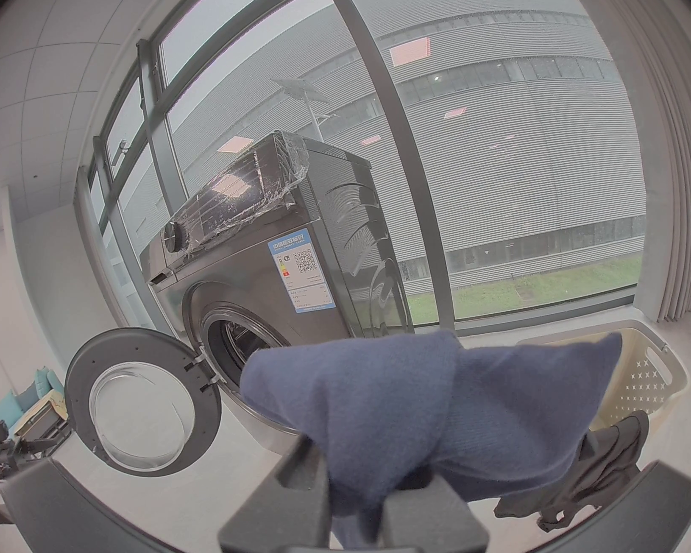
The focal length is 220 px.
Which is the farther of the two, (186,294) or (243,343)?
(243,343)

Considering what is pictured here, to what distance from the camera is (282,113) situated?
0.947 meters

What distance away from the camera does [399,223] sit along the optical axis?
949 millimetres

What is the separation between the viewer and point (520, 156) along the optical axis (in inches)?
26.95

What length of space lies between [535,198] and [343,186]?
2.959 feet

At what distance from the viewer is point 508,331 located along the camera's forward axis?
2.900ft

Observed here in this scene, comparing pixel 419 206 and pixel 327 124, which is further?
pixel 327 124

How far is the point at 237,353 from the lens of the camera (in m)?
0.588

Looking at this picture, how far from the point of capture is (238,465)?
25.42 inches

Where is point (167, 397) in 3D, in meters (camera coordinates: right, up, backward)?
(-0.456, -0.300, -0.418)

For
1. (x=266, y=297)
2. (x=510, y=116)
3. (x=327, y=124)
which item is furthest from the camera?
(x=327, y=124)

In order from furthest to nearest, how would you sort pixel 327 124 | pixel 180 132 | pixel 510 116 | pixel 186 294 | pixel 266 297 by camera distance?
pixel 180 132, pixel 327 124, pixel 510 116, pixel 186 294, pixel 266 297

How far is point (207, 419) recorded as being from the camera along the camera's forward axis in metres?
0.497

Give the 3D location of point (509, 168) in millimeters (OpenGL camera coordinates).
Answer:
(671, 455, -730)

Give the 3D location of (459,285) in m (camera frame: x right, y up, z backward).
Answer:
(0.554, -0.038, -0.999)

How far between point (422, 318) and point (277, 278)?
96.6 centimetres

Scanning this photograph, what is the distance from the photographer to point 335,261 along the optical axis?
292 mm

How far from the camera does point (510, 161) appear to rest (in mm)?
717

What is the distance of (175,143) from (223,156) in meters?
0.599

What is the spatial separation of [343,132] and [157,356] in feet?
3.489

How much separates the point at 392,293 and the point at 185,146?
1743 mm

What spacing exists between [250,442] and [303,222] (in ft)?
3.234
